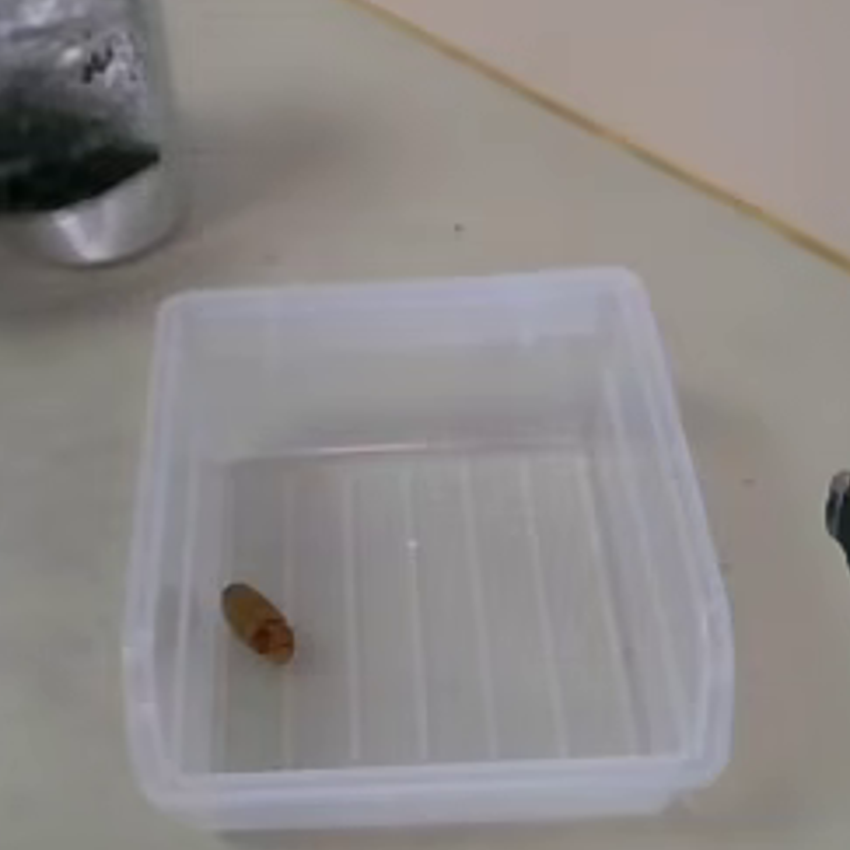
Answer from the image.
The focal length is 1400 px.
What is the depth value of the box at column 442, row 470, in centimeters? 30.5 cm
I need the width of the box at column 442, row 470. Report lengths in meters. 0.110 m
